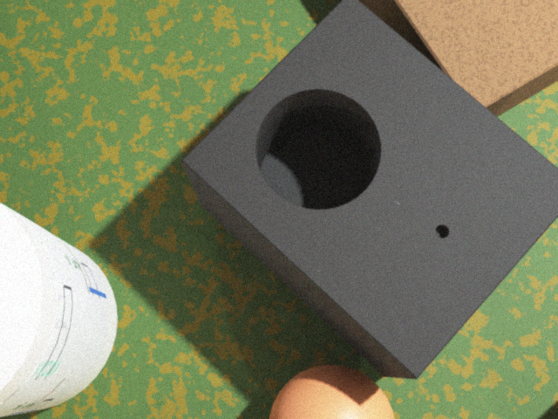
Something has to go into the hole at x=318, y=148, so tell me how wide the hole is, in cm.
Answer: 3.8
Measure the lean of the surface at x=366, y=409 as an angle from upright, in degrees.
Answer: 54
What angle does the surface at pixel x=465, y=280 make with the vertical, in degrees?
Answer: 90
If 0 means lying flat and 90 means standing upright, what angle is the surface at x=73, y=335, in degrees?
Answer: 90
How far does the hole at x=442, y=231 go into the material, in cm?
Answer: 0.4
